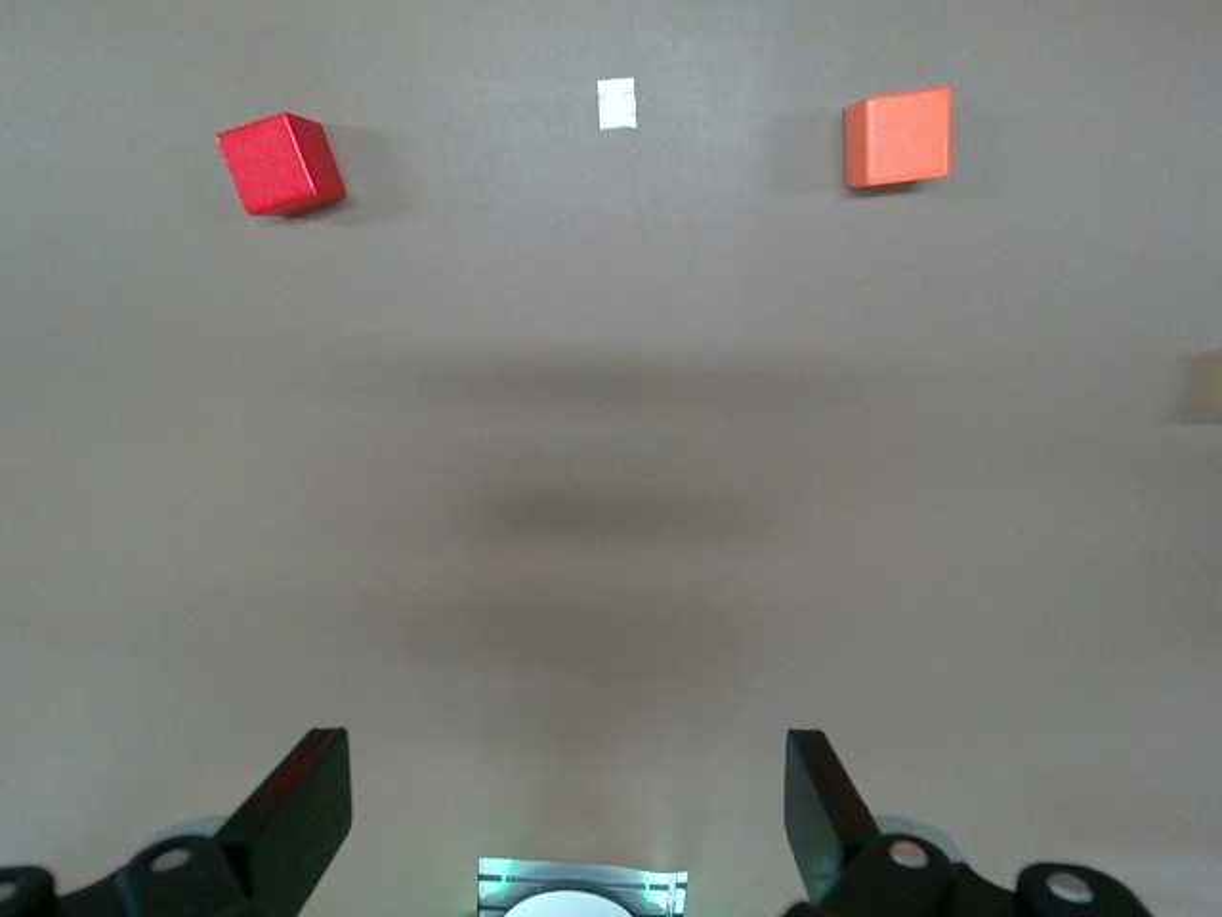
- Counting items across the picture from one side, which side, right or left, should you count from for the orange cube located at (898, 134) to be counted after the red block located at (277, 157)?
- Left.
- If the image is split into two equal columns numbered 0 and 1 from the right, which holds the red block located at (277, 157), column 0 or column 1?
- Column 1.
